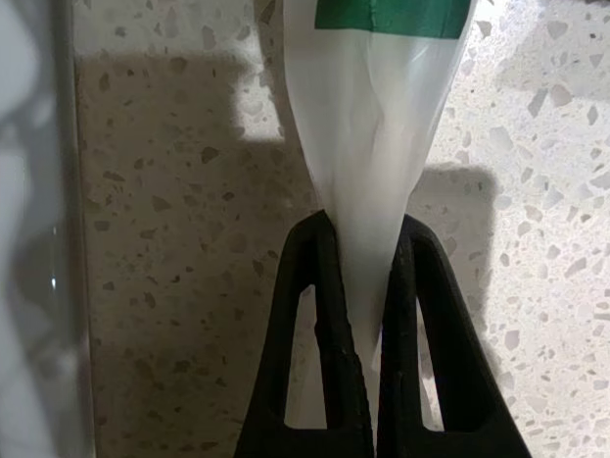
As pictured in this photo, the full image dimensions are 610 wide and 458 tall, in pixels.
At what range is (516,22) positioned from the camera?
12.9 cm

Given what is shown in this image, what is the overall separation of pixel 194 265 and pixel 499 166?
73mm

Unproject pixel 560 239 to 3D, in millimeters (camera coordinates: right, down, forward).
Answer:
(60, 2, 148)

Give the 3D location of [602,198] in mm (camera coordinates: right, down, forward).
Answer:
(68, -7, 144)

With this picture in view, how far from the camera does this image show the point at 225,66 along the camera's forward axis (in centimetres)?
13.2

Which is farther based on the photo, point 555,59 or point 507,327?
point 507,327

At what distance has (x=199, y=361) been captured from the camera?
161 millimetres

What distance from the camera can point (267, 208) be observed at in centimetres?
14.5

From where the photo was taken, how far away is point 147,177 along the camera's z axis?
142mm

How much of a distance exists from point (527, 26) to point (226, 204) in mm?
73

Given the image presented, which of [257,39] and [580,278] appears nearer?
[257,39]

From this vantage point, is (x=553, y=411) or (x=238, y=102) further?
(x=553, y=411)

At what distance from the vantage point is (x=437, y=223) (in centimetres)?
14.6

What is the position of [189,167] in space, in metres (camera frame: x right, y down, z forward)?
(-0.025, -0.014, 0.141)

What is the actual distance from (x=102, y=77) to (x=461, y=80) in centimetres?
7.5

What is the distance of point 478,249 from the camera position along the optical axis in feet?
0.488

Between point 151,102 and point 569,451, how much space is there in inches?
5.67

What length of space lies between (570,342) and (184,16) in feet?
0.394

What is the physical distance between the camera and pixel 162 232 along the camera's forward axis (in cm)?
14.7

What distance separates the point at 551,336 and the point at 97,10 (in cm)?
12.9

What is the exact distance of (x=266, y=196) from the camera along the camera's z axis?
0.471 ft
